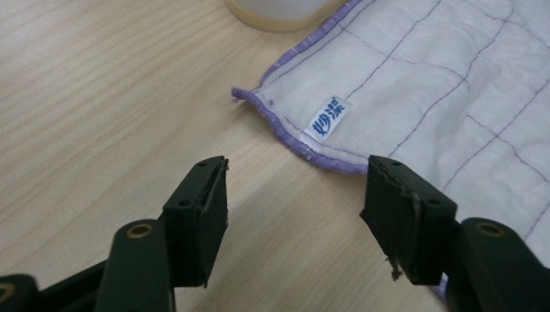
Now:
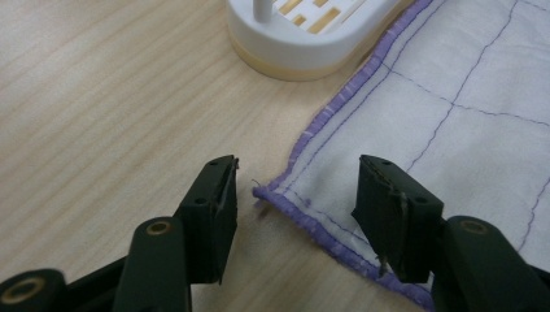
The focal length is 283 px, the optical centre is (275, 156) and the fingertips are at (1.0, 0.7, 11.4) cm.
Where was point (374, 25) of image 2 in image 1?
out of view
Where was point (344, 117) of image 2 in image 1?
[305, 57]
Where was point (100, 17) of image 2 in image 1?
out of view
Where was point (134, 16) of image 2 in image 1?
out of view
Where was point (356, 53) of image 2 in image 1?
[320, 17]
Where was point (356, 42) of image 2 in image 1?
[320, 3]
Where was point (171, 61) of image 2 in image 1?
[177, 9]
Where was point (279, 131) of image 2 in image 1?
[255, 65]
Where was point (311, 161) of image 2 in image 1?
[276, 79]
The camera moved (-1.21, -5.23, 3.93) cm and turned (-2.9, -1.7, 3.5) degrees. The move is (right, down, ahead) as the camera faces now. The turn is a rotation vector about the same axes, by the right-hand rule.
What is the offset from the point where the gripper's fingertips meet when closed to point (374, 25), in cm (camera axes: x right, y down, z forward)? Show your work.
In image 1: out of view, so can't triangulate
Estimated depth ≈ 13.0 cm
Right of the camera = (x − centre x) × depth ÷ focal length = (374 − 275) × 13.0 ÷ 283 = 4.5 cm
Down from the camera = (y − centre y) × depth ÷ focal length = (25 − 156) × 13.0 ÷ 283 = -6.0 cm
From the fingertips = (right, down, depth) − fingertips = (4.5, -6.0, 13.0) − (1.0, 0.7, 11.4) = (3.5, -6.7, 1.6) cm
Between the fingers? no
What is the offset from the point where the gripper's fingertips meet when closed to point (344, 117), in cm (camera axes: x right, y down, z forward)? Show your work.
In image 1: (305, 57)
Lens distortion: small
With the camera's turn undone = (305, 57) rotated by (2.9, 1.7, -3.5) degrees = (307, 38)
Parallax in y = 38 − 117 = -79 px
Pixels from centre = 38 − 156 = -118 px
Depth = (focal length × move down − pixels from centre × move ahead) ÷ parallax = (283 × (-5.23) − (-118) × 3.93) ÷ (-79) = (-1480.09 − (-463.74)) ÷ (-79) = -1016.35 ÷ (-79) = 12.9 cm
Right of the camera = (x − centre x) × depth ÷ focal length = (344 − 275) × 12.9 ÷ 283 = 3.1 cm
Down from the camera = (y − centre y) × depth ÷ focal length = (117 − 156) × 12.9 ÷ 283 = -1.8 cm
From the fingertips = (right, down, depth) − fingertips = (3.1, -1.8, 12.9) − (1.0, 0.7, 11.4) = (2.1, -2.5, 1.5) cm
Between the fingers? no
